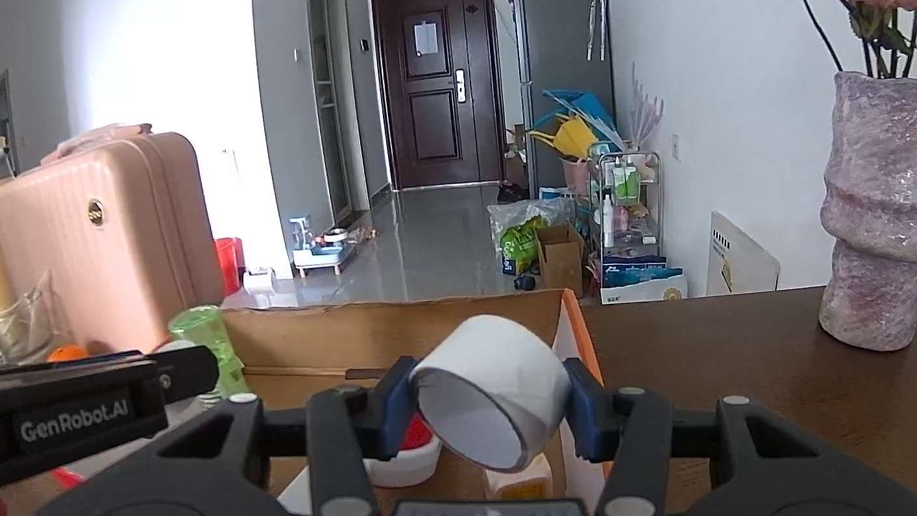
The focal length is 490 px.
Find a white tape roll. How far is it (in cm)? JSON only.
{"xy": [496, 390], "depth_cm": 11.0}
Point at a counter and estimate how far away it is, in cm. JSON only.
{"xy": [749, 370], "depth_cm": 34.7}
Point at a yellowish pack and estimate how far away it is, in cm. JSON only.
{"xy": [522, 484], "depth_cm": 22.3}
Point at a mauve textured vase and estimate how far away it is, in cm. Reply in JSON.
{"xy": [885, 215], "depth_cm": 29.0}
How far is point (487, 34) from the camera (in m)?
4.18
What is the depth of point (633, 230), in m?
1.89
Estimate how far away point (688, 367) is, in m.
0.36
